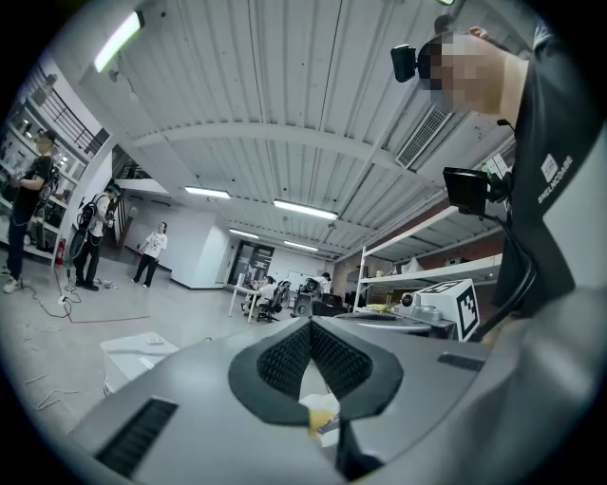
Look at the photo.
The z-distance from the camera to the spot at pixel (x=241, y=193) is 127.7 in.
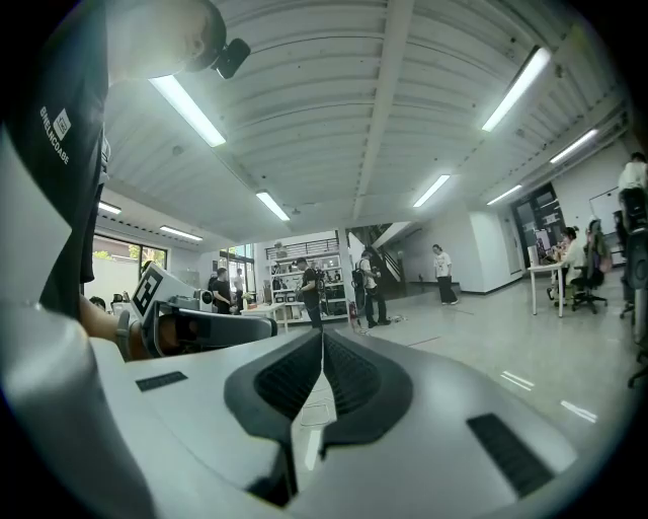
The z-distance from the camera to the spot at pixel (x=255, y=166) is 75.7 in.
